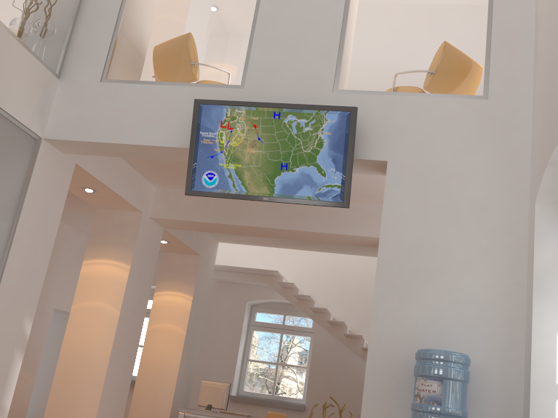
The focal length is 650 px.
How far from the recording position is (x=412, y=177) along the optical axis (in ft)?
16.9

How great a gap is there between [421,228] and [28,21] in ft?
12.5

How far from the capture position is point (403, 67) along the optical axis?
5.48 m

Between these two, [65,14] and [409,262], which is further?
[65,14]

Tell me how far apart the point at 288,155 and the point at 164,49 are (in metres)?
1.76

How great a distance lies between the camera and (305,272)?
11.7 meters

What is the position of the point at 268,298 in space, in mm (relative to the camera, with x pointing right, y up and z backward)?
(-192, -1610, -11708)

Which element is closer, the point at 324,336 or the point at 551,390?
the point at 551,390

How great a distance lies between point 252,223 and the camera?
26.1ft

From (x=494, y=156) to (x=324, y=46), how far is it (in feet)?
5.86

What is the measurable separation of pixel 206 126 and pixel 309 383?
683 cm

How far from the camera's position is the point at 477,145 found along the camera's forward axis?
5106 mm

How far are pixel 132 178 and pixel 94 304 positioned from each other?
157cm

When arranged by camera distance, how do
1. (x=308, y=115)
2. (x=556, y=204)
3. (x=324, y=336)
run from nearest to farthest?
(x=556, y=204) < (x=308, y=115) < (x=324, y=336)

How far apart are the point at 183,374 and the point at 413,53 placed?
6.37m

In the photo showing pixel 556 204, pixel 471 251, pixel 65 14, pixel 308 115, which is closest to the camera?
pixel 556 204

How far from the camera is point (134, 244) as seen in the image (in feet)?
26.2

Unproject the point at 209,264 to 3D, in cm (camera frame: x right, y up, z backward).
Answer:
(-112, -89, -1055)

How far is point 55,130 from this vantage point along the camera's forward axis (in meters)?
6.00

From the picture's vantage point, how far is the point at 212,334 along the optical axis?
38.5 ft

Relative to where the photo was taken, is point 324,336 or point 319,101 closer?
point 319,101

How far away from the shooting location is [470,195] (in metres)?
5.00

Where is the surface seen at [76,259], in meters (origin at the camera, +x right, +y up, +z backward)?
(-3.58, -0.90, -11.67)
